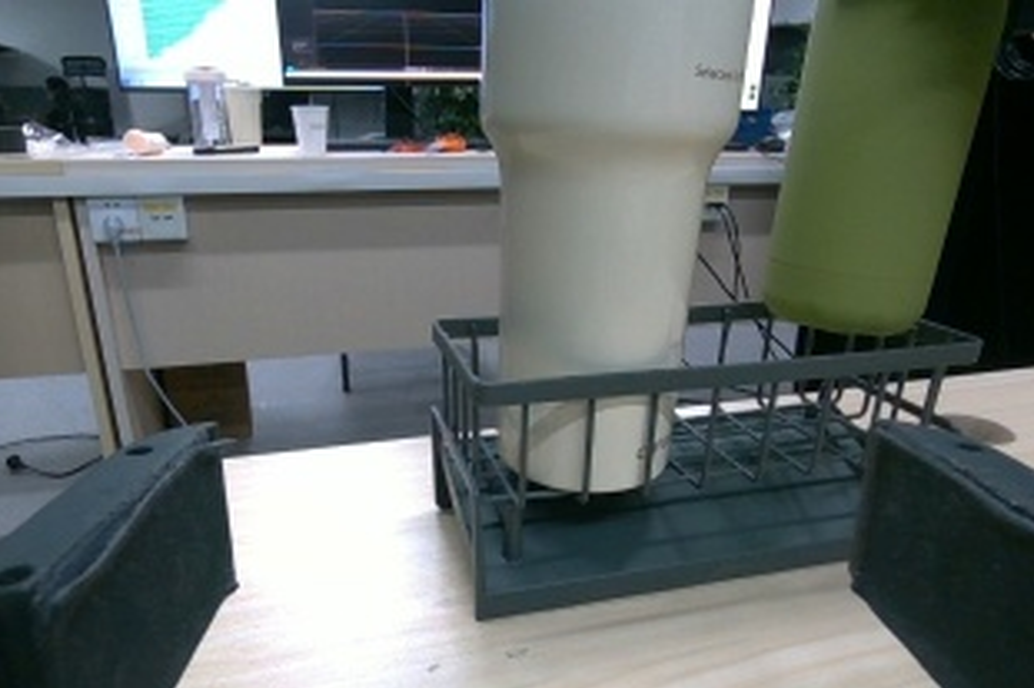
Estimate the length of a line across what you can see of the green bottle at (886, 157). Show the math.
Actual size ≈ 6.7 cm
Endpoints: (796, 135), (960, 176)
Size in pixels = √((960 − 796)² + (176 − 135)²) = 169 px
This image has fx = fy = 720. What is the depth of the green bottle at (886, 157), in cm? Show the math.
Depth = focal length × actual size / size in pixels = 720 × 6.7 / 169 = 28.5 cm
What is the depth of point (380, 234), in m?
1.519
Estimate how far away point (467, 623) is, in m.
0.296
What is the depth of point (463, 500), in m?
0.319
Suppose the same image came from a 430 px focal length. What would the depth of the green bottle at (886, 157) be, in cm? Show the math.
Depth = focal length × actual size / size in pixels = 430 × 6.7 / 169 = 17.0 cm
